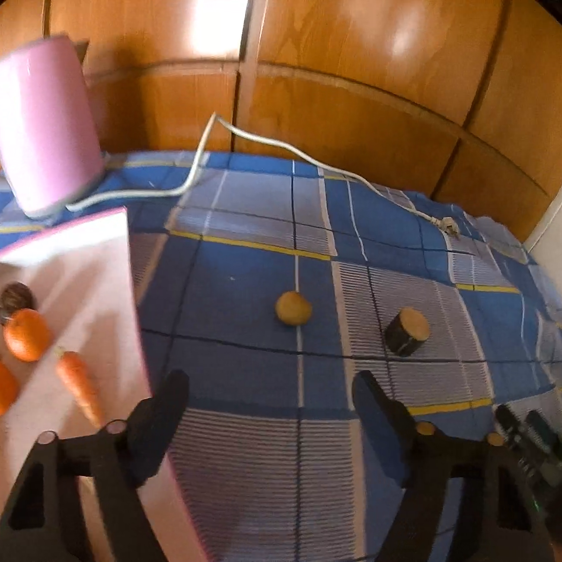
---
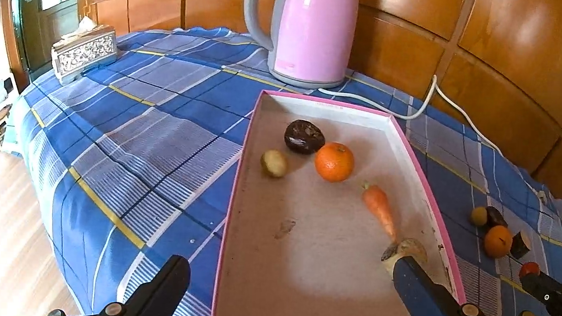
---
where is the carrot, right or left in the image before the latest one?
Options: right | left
left
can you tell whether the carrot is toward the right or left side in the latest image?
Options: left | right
right
